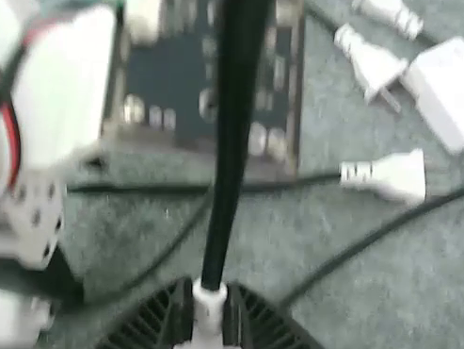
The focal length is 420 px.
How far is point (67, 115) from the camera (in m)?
0.083
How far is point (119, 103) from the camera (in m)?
0.075
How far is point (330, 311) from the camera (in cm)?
19.3
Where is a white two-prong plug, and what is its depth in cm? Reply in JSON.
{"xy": [396, 175], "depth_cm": 19.9}
